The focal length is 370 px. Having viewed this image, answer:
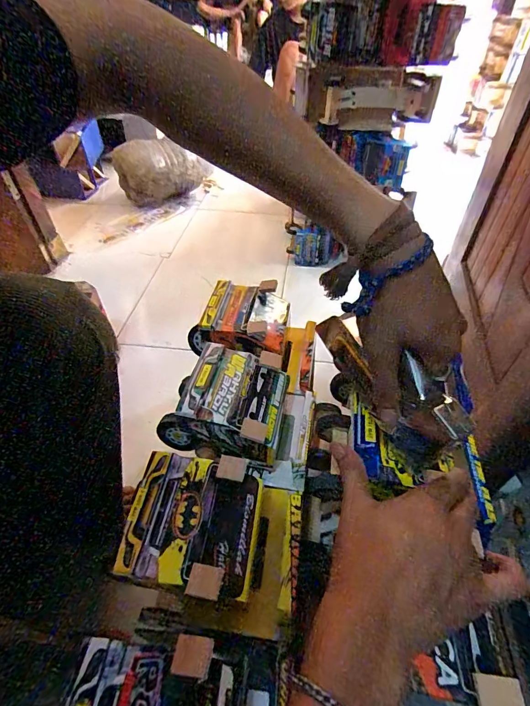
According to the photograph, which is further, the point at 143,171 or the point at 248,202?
the point at 248,202

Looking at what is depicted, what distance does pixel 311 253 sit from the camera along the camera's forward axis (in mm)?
1075

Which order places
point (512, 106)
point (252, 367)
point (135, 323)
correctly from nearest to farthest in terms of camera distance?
point (252, 367) → point (512, 106) → point (135, 323)

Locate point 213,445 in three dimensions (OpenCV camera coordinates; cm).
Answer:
(-5.4, 9.6, 38.1)

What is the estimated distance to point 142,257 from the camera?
1.210 metres

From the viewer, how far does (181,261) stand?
3.967 feet

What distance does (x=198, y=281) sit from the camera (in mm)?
1190

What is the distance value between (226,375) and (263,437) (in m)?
0.079

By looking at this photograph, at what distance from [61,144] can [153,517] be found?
1.557 m

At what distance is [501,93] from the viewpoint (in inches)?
58.79

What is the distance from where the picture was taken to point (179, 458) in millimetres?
329

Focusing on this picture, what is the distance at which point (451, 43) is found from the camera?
701 mm

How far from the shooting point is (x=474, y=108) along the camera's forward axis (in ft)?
5.326

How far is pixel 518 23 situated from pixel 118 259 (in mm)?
1666

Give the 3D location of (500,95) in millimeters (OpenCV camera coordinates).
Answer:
(967, -1057, 1502)

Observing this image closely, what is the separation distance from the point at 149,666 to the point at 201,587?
51 millimetres

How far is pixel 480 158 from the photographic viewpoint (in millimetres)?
1656

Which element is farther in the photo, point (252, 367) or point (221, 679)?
point (252, 367)

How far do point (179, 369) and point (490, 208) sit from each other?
731mm

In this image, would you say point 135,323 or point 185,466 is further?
point 135,323

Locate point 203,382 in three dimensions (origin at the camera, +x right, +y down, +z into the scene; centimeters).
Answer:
(-6.4, 3.0, 37.6)

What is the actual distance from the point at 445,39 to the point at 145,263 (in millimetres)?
945

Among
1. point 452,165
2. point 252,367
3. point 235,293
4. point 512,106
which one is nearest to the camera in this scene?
point 252,367
